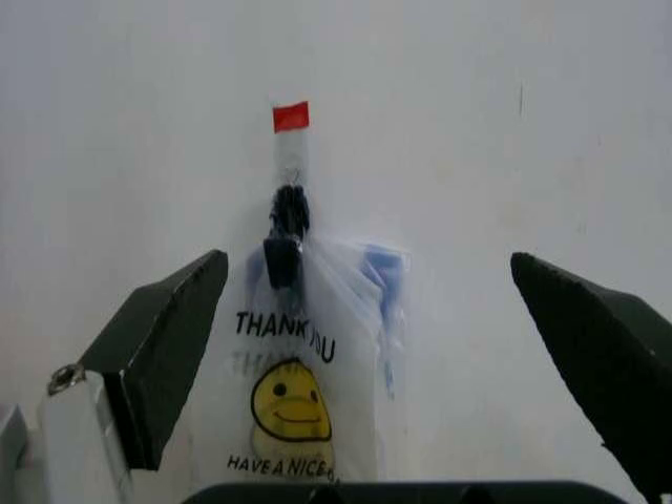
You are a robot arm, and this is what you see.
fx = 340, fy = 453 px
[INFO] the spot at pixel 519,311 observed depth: 38.0 centimetres
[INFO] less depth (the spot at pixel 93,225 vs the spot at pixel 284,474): the spot at pixel 284,474
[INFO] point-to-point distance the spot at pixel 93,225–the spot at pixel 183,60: 27.2 centimetres
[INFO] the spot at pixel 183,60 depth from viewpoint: 48.4 centimetres
